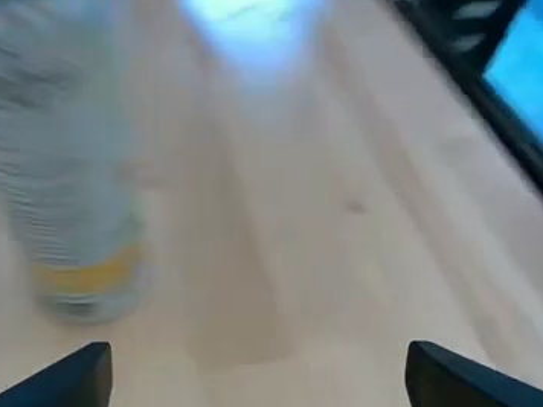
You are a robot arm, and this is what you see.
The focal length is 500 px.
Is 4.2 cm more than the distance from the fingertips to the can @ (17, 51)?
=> no
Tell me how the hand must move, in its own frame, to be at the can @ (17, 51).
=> left: 5.9 cm, up: 6.7 cm, forward: 4.2 cm
